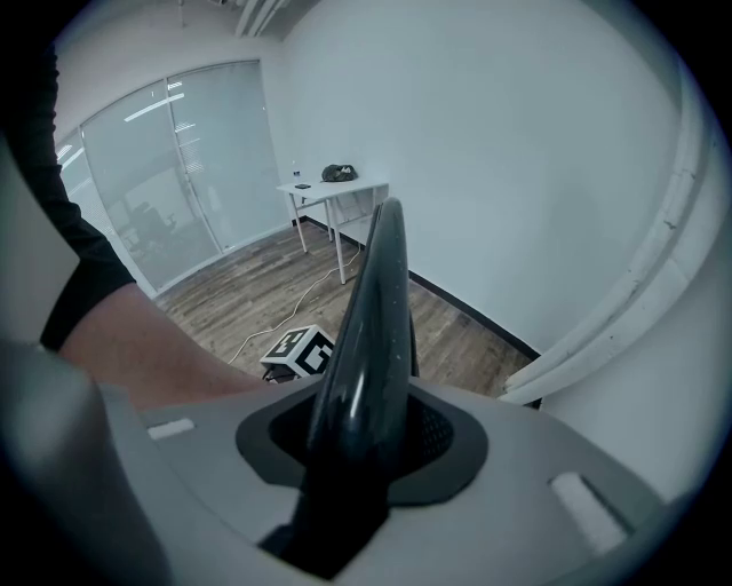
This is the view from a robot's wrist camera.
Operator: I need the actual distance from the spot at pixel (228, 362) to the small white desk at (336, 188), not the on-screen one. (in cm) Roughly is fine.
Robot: 151 cm
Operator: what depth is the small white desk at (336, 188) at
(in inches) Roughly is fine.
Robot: 45 in
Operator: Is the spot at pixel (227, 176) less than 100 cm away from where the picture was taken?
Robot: no
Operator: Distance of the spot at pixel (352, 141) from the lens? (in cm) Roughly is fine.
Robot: 124 cm
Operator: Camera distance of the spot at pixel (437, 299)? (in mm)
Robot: 1373 mm
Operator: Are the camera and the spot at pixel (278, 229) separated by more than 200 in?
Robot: no
